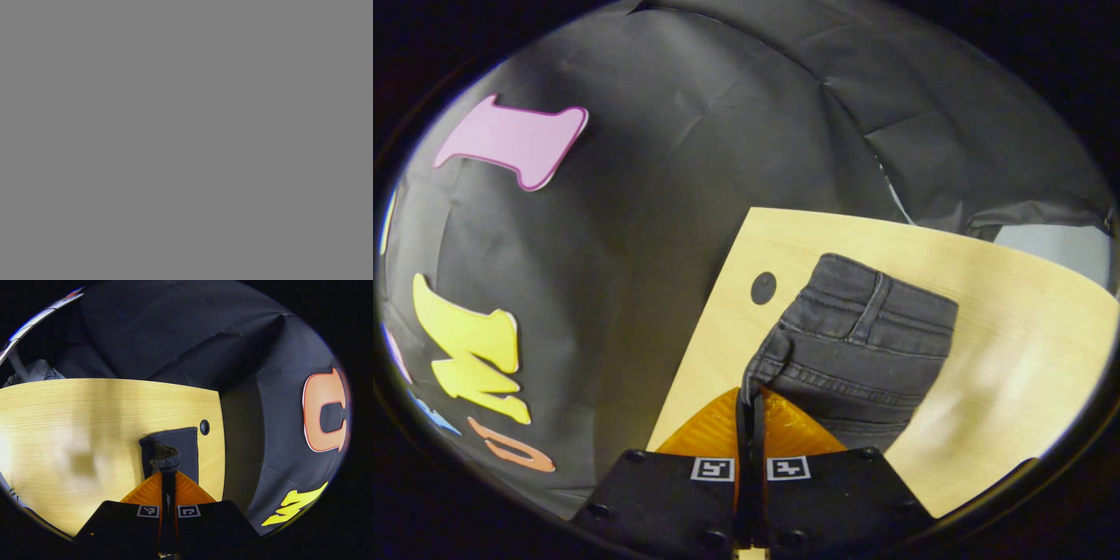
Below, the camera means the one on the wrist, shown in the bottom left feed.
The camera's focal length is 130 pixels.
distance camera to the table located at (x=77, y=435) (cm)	15.6
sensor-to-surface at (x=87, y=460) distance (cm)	16.2
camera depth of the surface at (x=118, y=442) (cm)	21.4
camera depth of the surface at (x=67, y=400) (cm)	14.3
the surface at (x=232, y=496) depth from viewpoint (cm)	48.1
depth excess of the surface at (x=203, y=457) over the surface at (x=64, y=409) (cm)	27.0
